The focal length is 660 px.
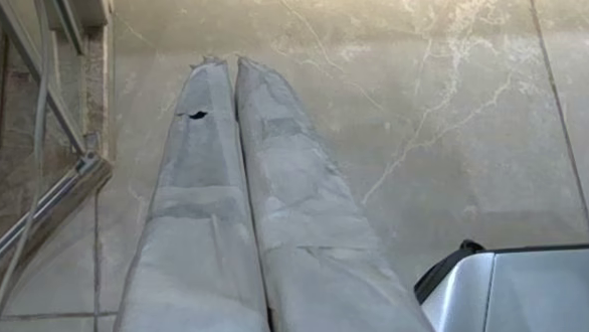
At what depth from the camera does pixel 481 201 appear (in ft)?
2.772

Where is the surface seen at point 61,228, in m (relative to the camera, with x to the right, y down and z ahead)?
(-0.280, 0.077, 0.745)

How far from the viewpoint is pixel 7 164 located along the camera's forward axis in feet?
2.419

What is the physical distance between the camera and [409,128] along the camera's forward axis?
0.859m

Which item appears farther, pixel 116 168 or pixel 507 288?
pixel 116 168

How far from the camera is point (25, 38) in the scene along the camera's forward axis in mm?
448

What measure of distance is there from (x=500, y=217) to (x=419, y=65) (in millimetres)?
212

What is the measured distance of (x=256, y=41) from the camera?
0.861m

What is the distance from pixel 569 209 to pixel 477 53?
0.724 feet

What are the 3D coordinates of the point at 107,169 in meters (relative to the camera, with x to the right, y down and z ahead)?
(-0.231, 0.007, 0.764)

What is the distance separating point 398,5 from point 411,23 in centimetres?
3.1

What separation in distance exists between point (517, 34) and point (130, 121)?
20.69 inches

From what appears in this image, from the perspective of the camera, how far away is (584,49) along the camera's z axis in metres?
0.929

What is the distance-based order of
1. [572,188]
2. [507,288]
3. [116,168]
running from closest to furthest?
1. [507,288]
2. [116,168]
3. [572,188]

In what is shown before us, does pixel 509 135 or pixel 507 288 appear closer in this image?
pixel 507 288

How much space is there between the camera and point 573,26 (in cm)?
93.8

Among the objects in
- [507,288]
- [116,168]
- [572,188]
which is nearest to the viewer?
[507,288]

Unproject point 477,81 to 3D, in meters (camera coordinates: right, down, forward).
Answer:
(0.227, -0.109, 0.892)

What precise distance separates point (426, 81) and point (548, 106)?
15.4 cm

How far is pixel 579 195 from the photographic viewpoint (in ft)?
2.840

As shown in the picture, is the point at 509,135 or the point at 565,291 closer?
the point at 565,291

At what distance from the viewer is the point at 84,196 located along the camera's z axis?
29.68 inches

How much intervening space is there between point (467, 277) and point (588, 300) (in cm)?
9.4
